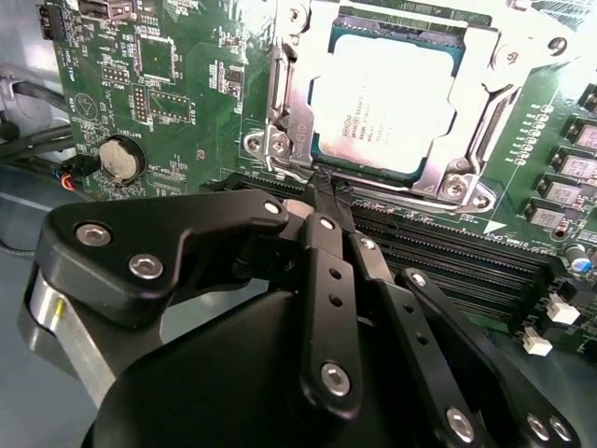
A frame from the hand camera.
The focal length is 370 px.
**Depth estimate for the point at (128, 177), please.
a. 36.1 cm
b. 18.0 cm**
b

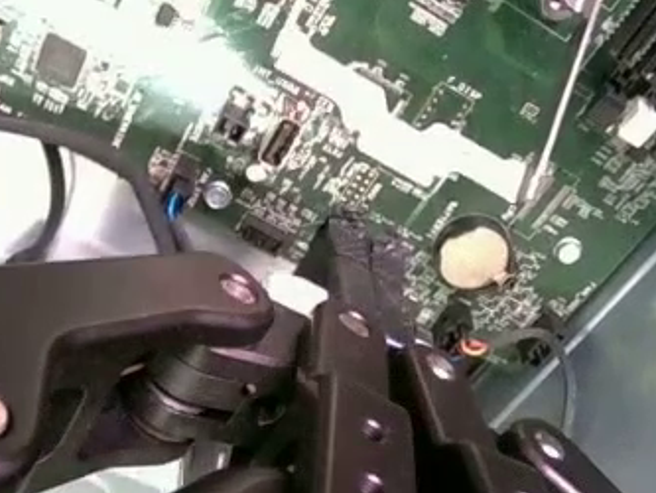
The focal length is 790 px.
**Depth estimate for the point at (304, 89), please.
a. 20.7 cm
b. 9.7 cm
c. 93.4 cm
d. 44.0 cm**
a

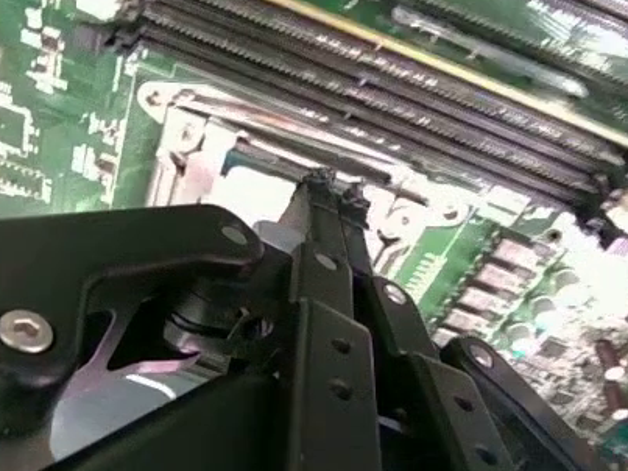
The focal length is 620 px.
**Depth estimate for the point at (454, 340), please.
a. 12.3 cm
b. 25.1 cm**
a

